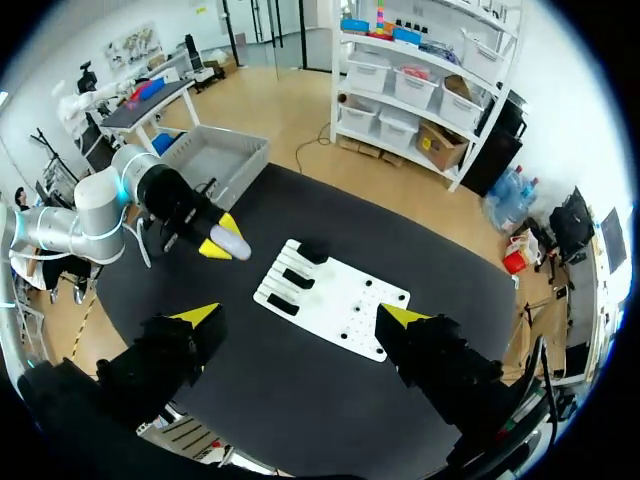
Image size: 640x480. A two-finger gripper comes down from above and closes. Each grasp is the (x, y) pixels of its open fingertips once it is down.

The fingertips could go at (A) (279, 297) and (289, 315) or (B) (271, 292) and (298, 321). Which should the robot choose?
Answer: B

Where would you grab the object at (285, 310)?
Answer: [[279, 315], [289, 297]]

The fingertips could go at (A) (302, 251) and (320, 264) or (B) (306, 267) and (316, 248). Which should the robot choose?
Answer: B

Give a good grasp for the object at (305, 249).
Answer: [[293, 250], [332, 265]]

